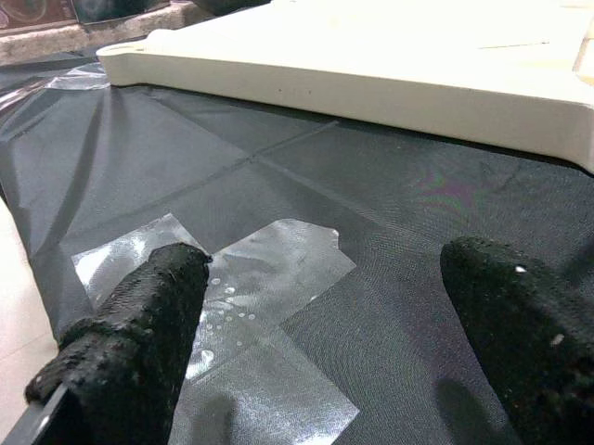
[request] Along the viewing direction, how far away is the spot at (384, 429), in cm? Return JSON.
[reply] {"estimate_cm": 11.2}
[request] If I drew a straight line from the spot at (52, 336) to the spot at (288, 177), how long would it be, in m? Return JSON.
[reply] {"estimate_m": 0.146}
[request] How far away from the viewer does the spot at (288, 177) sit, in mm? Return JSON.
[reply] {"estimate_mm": 236}
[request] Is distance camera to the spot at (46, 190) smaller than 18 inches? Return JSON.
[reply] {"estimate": true}
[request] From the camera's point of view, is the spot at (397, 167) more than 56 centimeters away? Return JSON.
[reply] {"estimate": false}
